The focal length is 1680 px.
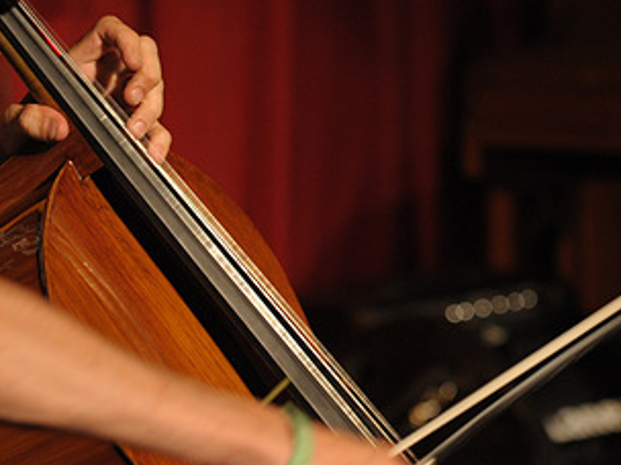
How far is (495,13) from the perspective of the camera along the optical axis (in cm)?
456

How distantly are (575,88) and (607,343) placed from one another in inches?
29.2

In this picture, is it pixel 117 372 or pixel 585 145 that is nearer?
pixel 117 372

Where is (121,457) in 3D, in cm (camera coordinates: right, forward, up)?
(-15, 136, -18)

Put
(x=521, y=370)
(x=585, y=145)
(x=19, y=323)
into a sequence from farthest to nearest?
1. (x=585, y=145)
2. (x=521, y=370)
3. (x=19, y=323)

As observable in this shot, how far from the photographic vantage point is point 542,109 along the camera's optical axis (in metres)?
4.21

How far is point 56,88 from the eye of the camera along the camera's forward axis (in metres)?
1.50

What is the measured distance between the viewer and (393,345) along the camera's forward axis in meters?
3.37

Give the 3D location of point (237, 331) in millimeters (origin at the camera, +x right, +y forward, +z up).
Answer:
(-63, 1486, -87)

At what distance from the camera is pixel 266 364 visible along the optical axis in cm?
147

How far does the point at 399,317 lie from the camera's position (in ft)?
11.1

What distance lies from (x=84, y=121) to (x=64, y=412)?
48 cm

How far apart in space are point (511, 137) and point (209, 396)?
327 cm

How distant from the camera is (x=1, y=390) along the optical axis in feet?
3.44

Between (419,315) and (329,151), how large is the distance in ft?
2.70

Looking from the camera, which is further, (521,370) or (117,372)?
(521,370)

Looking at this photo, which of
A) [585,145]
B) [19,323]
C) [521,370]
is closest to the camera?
[19,323]

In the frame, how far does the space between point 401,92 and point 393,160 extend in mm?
177

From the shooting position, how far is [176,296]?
1503mm

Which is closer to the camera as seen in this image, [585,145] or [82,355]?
[82,355]

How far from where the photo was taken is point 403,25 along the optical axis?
428cm

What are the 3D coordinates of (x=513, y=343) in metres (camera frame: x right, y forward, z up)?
(0.43, 3.52, -0.24)

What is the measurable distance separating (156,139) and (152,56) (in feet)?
0.36
